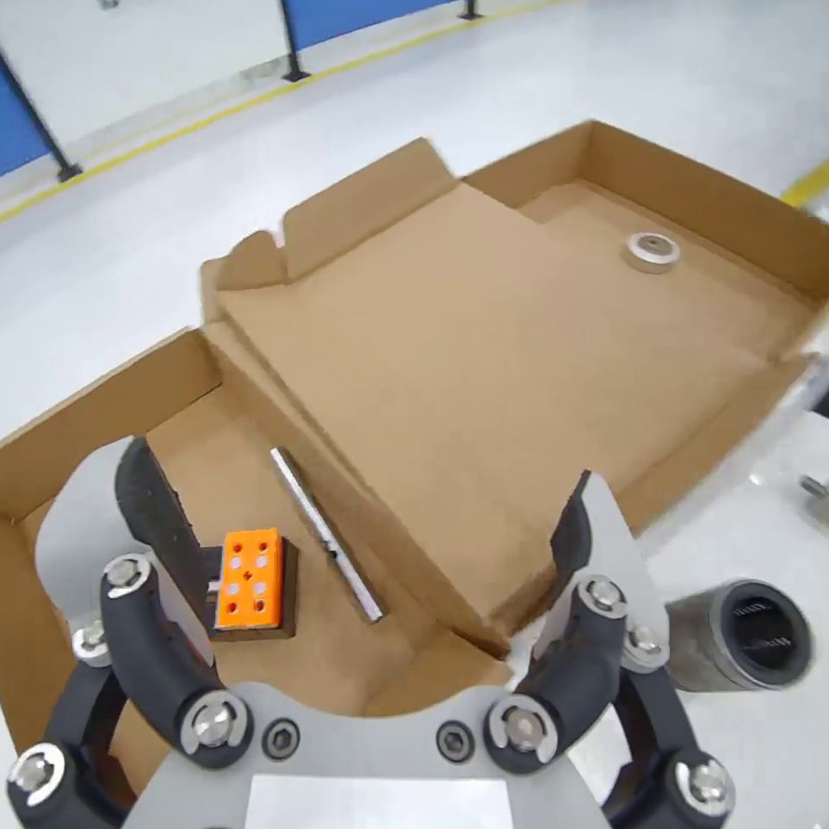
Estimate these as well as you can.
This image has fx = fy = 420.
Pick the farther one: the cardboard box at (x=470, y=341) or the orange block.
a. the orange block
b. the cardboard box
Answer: b
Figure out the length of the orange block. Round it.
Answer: 2 in
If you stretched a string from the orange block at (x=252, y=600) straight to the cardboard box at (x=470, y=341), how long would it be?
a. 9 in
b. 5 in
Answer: a
